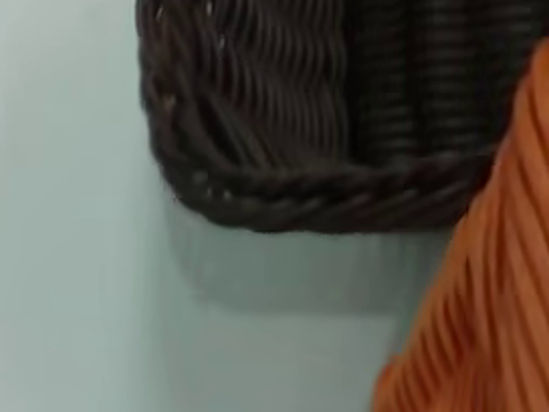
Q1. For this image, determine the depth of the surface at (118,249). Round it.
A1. 43 centimetres, roughly.

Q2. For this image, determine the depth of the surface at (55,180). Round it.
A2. 46 centimetres, roughly.

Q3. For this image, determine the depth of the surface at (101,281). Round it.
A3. 43 centimetres, roughly.

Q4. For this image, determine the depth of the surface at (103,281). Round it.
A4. 43 centimetres, roughly.

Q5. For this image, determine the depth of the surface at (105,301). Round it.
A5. 43 centimetres, roughly.

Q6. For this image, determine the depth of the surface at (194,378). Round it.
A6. 40 centimetres, roughly.

